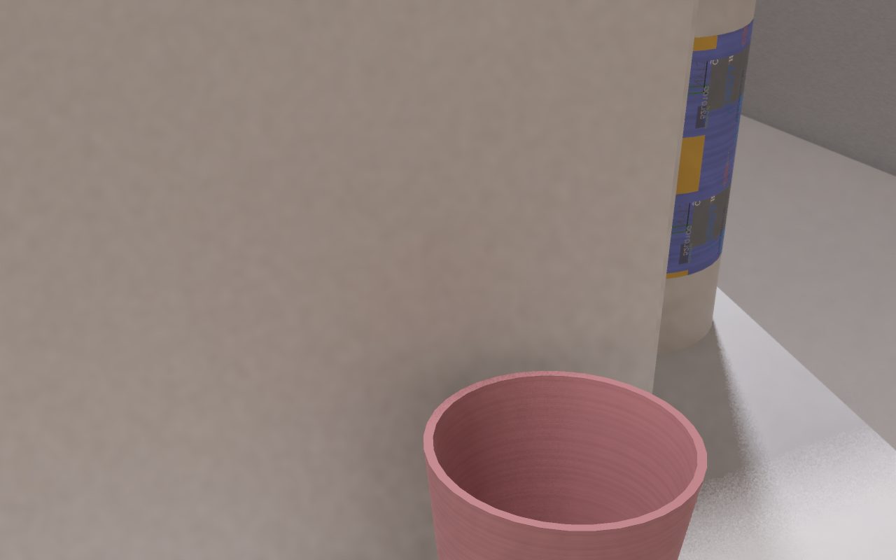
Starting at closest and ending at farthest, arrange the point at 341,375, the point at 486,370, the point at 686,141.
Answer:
the point at 341,375 → the point at 486,370 → the point at 686,141

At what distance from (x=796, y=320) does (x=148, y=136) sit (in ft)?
7.740

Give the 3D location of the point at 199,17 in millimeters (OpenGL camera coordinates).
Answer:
(-68, 73, -423)

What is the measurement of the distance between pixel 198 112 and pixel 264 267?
0.189ft

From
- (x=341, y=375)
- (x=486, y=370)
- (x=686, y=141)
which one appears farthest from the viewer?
(x=686, y=141)

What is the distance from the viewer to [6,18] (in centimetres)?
39.5

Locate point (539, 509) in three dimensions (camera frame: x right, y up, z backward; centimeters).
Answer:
(3.2, -8.0, -53.1)

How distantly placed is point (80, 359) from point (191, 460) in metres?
0.057

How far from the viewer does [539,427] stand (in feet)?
1.709

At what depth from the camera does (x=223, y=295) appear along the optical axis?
1.528ft

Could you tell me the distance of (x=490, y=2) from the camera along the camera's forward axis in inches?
18.55

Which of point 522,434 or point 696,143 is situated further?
point 696,143

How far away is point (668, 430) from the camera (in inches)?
19.63

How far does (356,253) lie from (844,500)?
252 mm

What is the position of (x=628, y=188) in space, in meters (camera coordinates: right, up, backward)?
(0.063, 0.032, -0.535)

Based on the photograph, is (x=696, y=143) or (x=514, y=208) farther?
(x=696, y=143)

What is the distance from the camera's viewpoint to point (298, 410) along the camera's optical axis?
1.641ft

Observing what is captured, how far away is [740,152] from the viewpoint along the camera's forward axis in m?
3.350

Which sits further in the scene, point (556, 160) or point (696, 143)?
point (696, 143)

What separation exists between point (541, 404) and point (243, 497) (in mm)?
104

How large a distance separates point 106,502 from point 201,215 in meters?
0.098

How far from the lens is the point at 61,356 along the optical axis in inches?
17.54

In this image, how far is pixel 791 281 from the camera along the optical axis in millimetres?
2814
